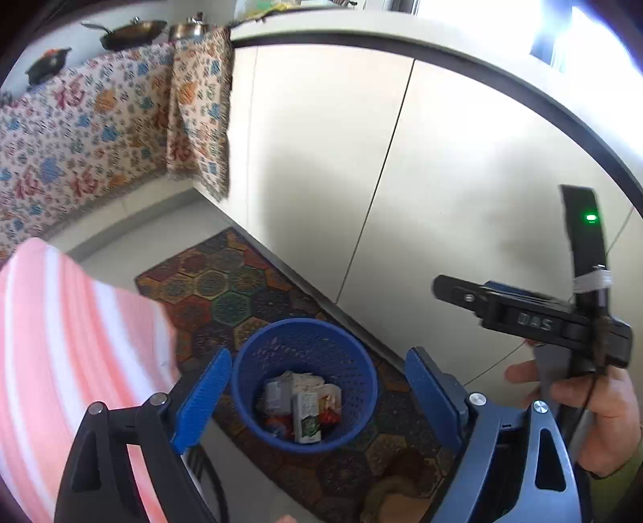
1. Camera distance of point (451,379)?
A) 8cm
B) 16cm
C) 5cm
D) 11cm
A
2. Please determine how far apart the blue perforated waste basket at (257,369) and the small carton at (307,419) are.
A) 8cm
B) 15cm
B
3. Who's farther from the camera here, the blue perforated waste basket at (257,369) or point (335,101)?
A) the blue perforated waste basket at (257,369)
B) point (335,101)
A
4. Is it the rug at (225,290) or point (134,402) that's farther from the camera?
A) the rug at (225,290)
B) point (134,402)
A
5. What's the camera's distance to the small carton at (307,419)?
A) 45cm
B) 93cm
A
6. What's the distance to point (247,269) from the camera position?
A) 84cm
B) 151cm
A
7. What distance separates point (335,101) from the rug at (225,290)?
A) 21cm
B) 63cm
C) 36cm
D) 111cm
B
